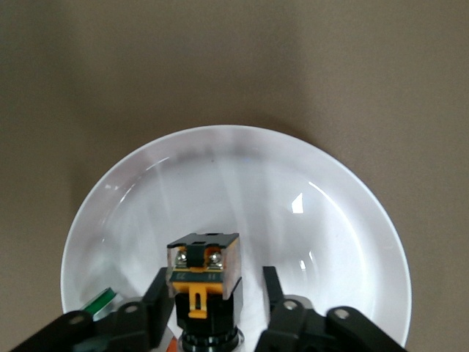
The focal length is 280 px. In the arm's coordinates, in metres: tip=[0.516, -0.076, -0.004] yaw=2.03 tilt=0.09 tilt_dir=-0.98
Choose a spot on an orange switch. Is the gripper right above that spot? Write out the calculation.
Orange switch: pixel (204, 275)
Going straight down, the gripper lands at: (217, 280)
Offset right in the image ~ -0.001 m
Offset up in the image ~ 0.018 m
Image right, in the arm's axes = (cos(yaw), sin(yaw)) = (cos(2.03), sin(2.03)) = (-0.443, 0.896)
Image up, in the arm's axes = (-sin(yaw), cos(yaw)) = (-0.896, -0.443)
Move = offset right * image right + offset up * image up = -0.001 * (-0.443, 0.896) + 0.018 * (-0.896, -0.443) = (-0.016, -0.009) m
Goal = tip + move = (0.516, -0.076) + (-0.016, -0.009) = (0.500, -0.085) m
Distance to move = sqrt((-0.016)**2 + (-0.009)**2) = 0.018 m
Lined up (within 0.02 m)? 0.018 < 0.02, so yes
